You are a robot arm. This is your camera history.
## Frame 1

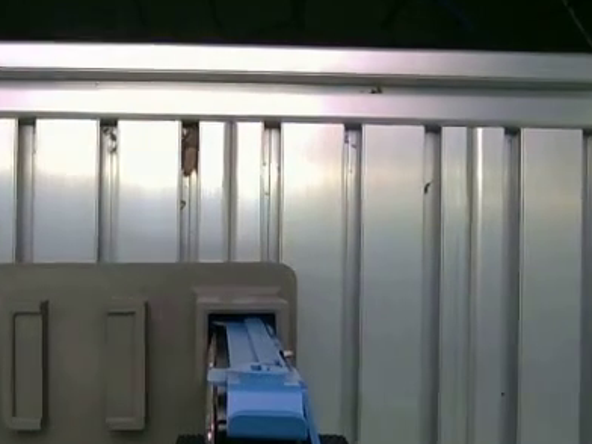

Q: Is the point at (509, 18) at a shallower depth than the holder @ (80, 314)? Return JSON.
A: {"answer": false}
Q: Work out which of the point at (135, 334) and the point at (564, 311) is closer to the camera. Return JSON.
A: {"answer": "point at (135, 334)"}
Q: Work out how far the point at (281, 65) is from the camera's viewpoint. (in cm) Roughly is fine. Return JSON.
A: {"answer_cm": 30}
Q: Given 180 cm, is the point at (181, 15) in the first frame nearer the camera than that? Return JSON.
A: {"answer": true}
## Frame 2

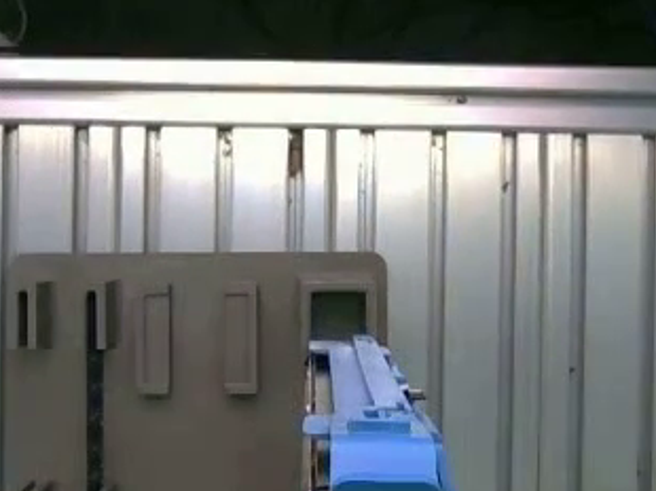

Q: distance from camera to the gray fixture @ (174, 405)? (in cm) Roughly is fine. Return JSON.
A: {"answer_cm": 46}
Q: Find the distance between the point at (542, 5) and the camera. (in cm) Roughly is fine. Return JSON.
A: {"answer_cm": 131}
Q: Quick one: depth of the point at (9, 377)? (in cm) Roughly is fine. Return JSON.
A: {"answer_cm": 46}
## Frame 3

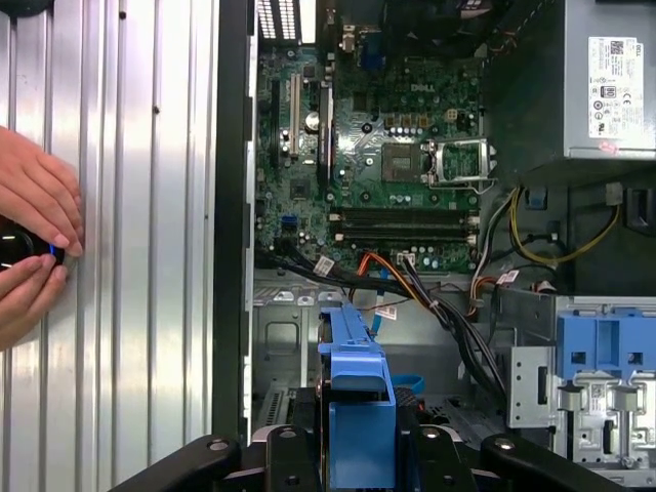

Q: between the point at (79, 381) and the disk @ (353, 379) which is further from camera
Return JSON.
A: {"answer": "point at (79, 381)"}
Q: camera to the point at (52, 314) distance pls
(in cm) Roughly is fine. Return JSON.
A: {"answer_cm": 45}
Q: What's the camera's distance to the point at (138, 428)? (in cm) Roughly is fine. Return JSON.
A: {"answer_cm": 45}
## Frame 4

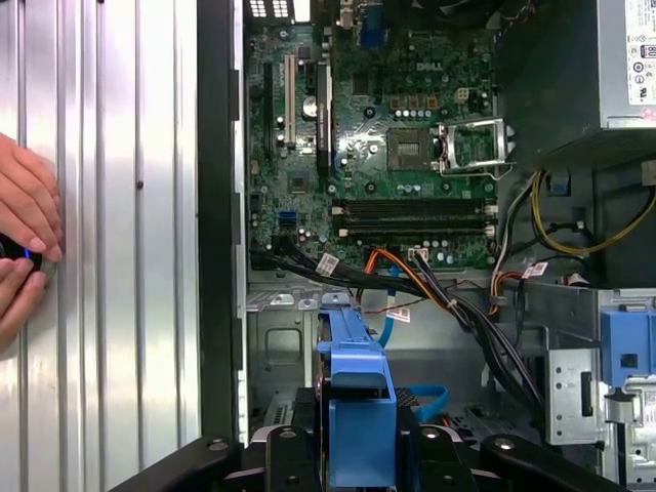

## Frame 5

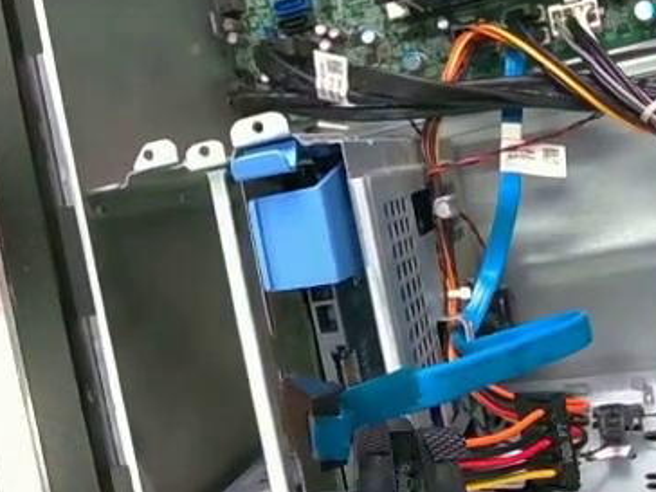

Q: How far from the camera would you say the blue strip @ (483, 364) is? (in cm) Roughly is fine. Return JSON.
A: {"answer_cm": 15}
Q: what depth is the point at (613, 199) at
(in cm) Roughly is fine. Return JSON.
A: {"answer_cm": 31}
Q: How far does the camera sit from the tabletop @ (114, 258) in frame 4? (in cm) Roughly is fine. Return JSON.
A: {"answer_cm": 42}
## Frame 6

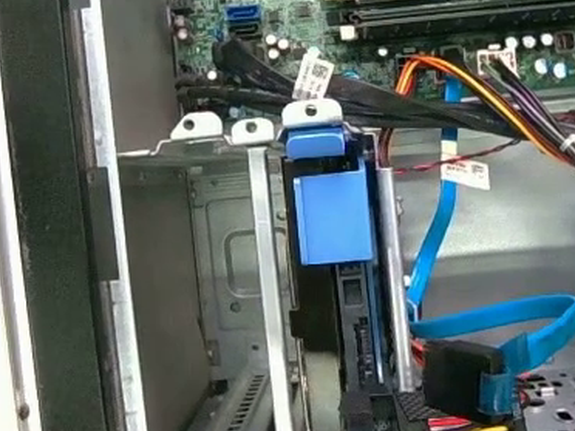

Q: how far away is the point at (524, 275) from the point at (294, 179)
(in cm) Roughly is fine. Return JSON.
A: {"answer_cm": 20}
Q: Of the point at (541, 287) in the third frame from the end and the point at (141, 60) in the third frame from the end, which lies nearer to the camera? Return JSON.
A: {"answer": "point at (541, 287) in the third frame from the end"}
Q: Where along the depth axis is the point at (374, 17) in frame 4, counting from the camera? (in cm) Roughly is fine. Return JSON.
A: {"answer_cm": 37}
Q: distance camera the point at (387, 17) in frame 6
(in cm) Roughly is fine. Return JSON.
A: {"answer_cm": 30}
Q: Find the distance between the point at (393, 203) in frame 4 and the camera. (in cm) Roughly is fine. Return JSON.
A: {"answer_cm": 40}
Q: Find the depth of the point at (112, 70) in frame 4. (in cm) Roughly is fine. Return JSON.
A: {"answer_cm": 42}
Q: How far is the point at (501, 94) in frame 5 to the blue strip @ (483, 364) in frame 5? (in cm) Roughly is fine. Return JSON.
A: {"answer_cm": 13}
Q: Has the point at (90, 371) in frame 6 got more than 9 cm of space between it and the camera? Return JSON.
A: {"answer": true}
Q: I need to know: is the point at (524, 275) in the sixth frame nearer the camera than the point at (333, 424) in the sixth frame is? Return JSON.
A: {"answer": false}
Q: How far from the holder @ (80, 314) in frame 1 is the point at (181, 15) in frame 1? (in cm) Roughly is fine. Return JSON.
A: {"answer_cm": 97}
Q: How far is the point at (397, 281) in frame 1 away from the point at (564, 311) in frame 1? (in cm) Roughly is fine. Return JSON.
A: {"answer_cm": 9}
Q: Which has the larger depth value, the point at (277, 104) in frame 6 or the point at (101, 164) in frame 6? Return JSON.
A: {"answer": "point at (277, 104) in frame 6"}
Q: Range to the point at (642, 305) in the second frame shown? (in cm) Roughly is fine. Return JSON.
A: {"answer_cm": 48}
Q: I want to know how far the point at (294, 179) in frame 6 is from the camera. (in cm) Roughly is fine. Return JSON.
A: {"answer_cm": 18}
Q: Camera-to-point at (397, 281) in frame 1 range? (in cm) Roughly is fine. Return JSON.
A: {"answer_cm": 30}
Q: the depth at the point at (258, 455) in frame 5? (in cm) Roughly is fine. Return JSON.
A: {"answer_cm": 31}
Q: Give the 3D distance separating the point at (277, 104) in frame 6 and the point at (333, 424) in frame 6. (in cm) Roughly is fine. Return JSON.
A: {"answer_cm": 14}
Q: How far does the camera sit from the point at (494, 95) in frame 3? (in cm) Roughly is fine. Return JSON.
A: {"answer_cm": 43}
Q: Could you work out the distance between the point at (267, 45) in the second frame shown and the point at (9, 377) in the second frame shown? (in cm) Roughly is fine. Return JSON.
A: {"answer_cm": 94}
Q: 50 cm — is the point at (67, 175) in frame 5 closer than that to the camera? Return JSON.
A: {"answer": true}
